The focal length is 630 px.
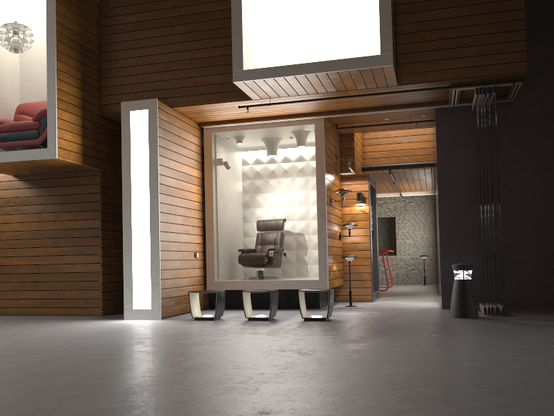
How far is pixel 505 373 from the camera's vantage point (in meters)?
4.20

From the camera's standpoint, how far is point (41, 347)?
5.86m

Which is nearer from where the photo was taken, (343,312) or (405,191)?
(343,312)

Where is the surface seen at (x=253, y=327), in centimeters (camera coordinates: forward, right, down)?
(743, -28, 141)

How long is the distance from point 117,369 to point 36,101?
632cm

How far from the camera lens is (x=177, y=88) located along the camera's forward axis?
30.7 feet

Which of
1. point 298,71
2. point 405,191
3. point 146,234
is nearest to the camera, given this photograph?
point 298,71

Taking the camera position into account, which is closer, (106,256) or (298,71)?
(298,71)

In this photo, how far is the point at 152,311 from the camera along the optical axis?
8.64m

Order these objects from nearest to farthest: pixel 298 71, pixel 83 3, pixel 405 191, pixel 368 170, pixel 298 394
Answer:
pixel 298 394
pixel 298 71
pixel 83 3
pixel 368 170
pixel 405 191

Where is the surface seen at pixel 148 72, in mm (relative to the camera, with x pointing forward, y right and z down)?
(9464, -1927, -2019)

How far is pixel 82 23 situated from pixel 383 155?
21.0 ft

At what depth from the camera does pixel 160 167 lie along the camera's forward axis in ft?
29.0

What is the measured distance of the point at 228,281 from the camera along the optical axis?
1024 centimetres

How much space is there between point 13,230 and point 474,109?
23.5ft

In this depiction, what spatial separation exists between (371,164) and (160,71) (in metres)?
5.21

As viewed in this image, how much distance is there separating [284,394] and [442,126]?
701 cm

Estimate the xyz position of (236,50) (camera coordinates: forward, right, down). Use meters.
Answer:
(8.15, -0.52, -2.01)

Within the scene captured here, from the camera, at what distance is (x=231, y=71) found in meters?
9.15

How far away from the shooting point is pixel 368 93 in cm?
890

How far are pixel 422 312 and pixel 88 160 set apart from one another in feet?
17.5

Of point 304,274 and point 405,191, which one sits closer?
point 304,274

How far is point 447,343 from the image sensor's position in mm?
5717
